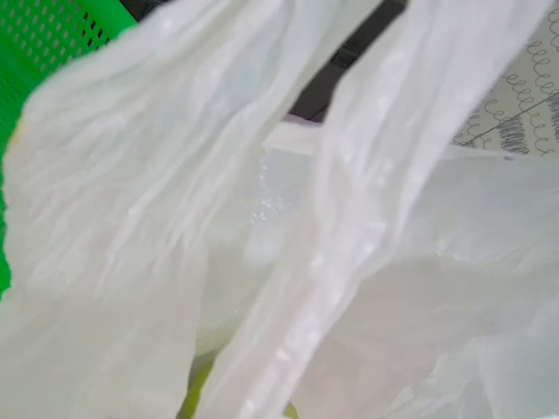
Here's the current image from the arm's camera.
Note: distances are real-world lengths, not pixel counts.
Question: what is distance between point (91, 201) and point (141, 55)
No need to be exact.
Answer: 3 cm.

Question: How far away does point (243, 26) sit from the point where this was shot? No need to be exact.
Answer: 8 cm.

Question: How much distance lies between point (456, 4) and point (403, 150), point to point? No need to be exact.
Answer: 2 cm.

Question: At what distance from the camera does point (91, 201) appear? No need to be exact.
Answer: 9 cm.

